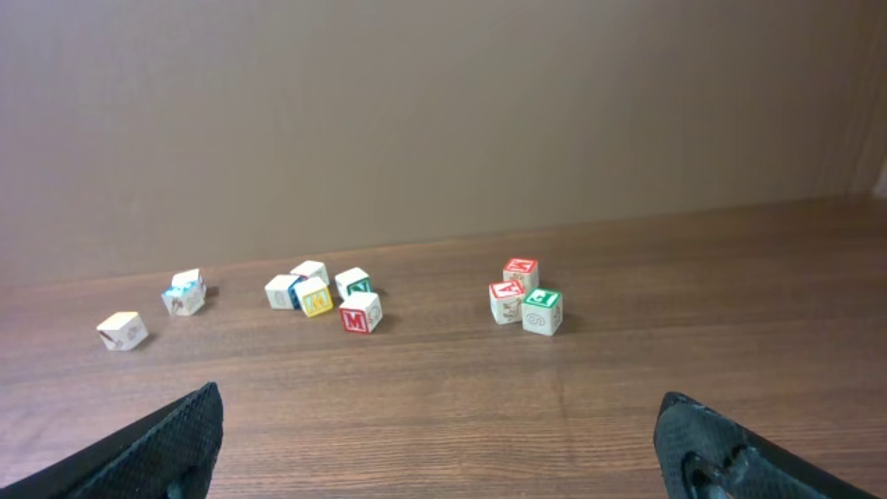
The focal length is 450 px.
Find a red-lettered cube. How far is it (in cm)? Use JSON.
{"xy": [521, 268], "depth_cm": 47.5}
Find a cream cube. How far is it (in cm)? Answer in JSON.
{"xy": [121, 330], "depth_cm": 47.8}
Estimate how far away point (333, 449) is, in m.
0.328
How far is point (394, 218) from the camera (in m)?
0.637
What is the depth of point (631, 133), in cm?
58.1
